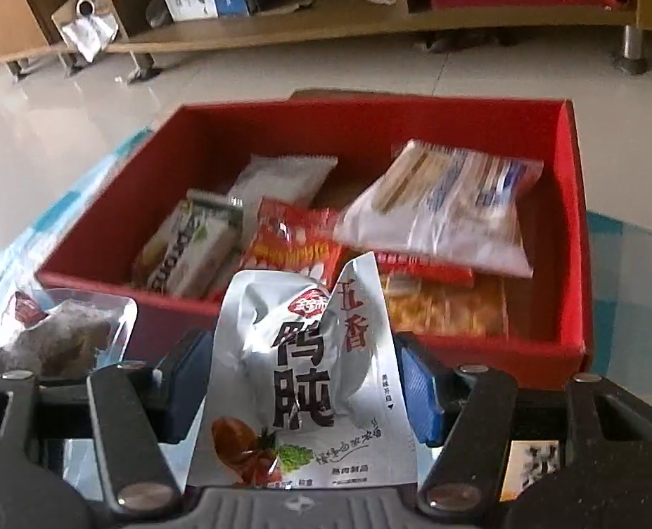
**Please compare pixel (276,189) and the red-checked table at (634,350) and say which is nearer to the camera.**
red-checked table not visible

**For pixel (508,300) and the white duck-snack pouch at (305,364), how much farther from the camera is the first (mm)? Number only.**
110

